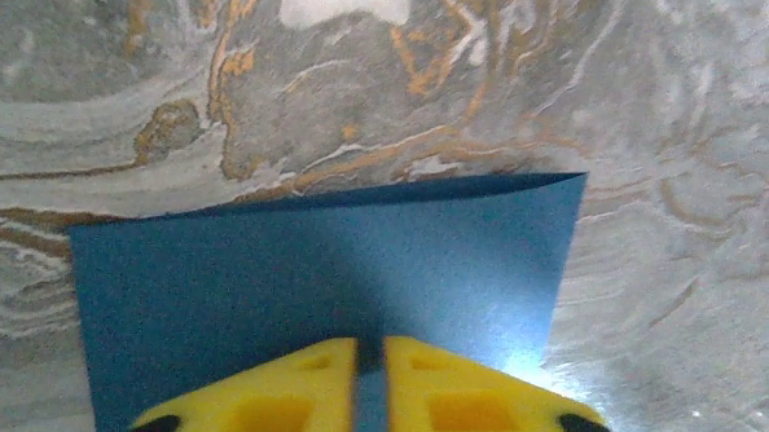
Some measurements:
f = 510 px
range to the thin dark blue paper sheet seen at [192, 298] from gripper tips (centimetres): 3.5
